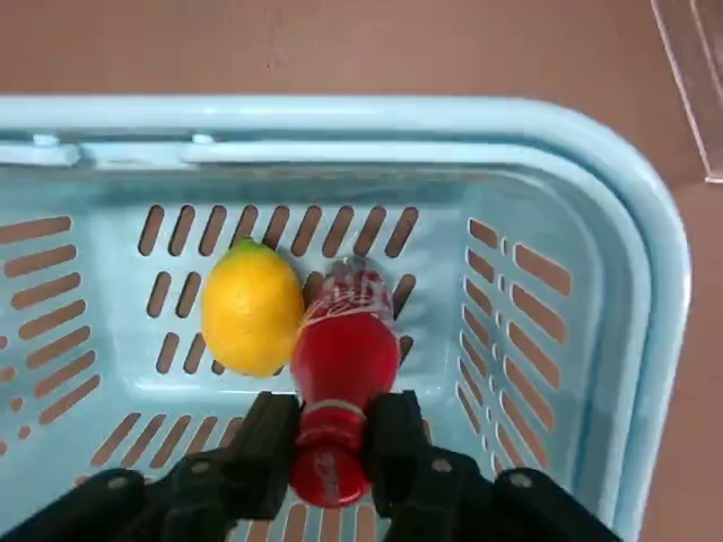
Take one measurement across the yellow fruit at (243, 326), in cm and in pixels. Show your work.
True span ≈ 7.7 cm
Edges: (224, 366), (280, 255)
Span in pixels = sqrt((280 - 224)^2 + (366 - 255)^2) = 124 px
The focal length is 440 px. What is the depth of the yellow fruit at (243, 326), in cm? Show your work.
Depth = focal length * true span / span in pixels = 440 * 7.7 / 124 = 27.3 cm
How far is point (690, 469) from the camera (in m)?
0.35
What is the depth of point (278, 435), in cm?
11.4
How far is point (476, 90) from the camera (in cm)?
27.4
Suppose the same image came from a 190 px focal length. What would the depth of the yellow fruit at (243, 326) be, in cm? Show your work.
Depth = focal length * true span / span in pixels = 190 * 7.7 / 124 = 11.8 cm
